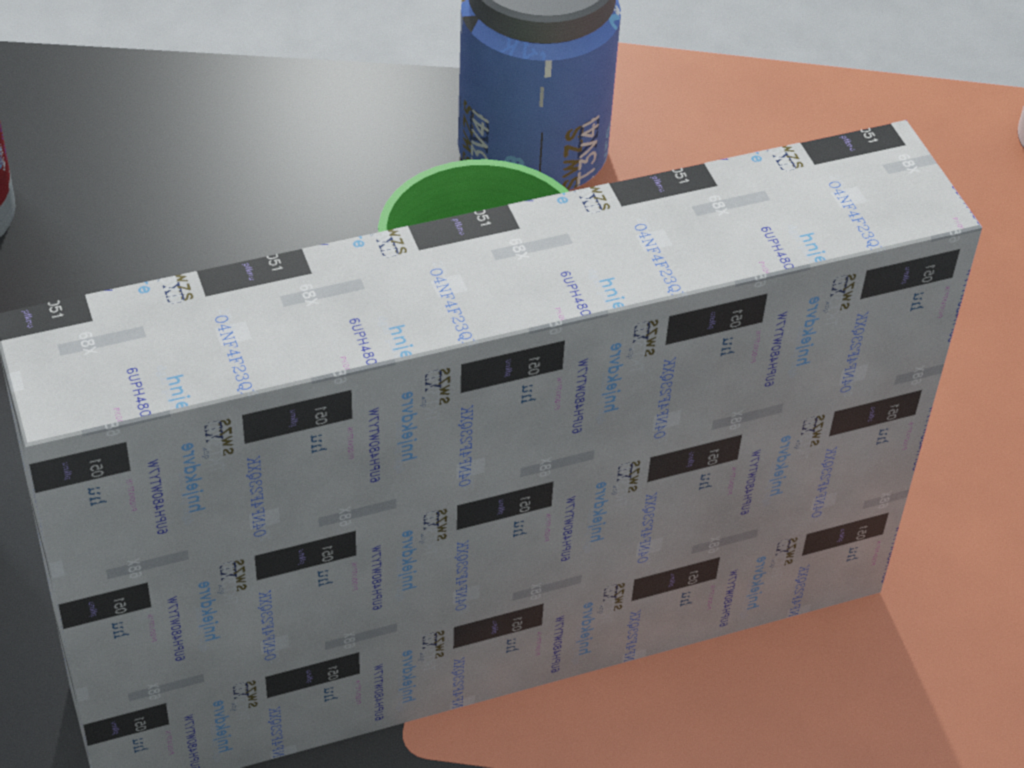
(1) I need to know: is the spot at (357,415) over 1 m from the camera?
Solution: nope
(2) How far from the box at (483,445) is the spot at (562,533)? Answer in a sentence.
Solution: From the spot at (562,533) to the box at (483,445) it is 0.063 m.
(3) How much distance separates the camera from the box at (483,445)? Answer in a sentence.
Solution: The range from the camera to the box at (483,445) is 0.661 m.
(4) Based on this photo, what's the distance between the spot at (712,550) and the spot at (389,529)? Answer in a sentence.
Solution: The segment joining the spot at (712,550) and the spot at (389,529) has a length of 0.133 m.
